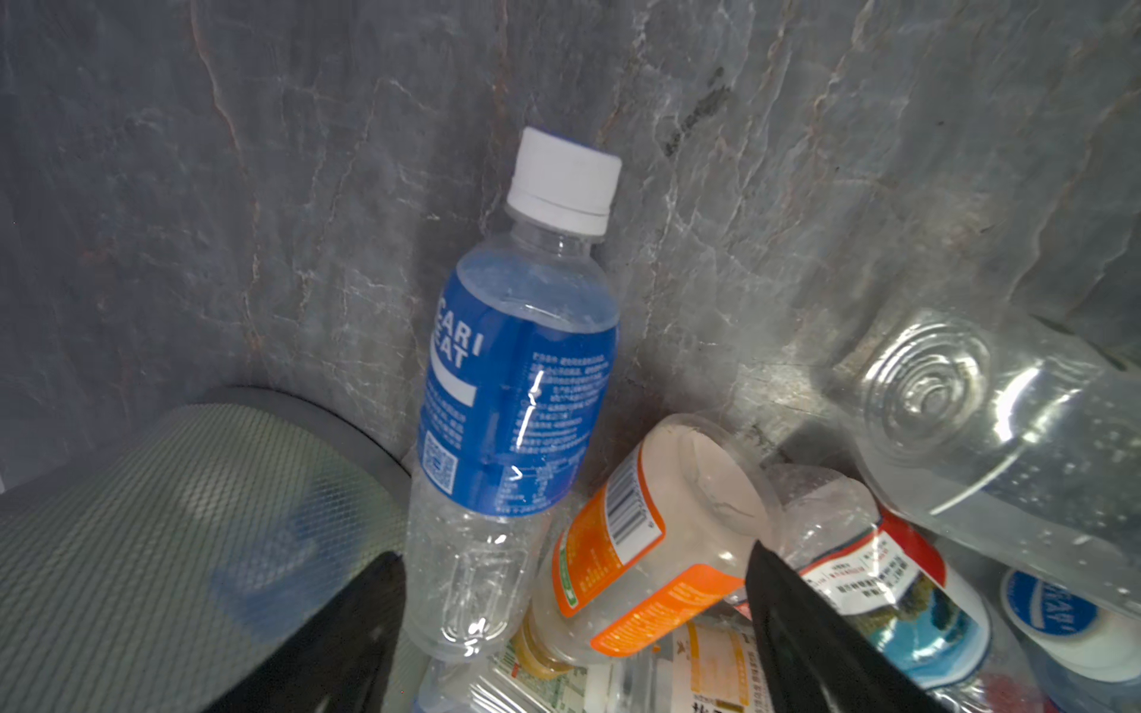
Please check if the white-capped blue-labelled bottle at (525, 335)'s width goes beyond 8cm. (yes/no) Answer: No.
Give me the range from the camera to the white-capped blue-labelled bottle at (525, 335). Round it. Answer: Approx. 11cm.
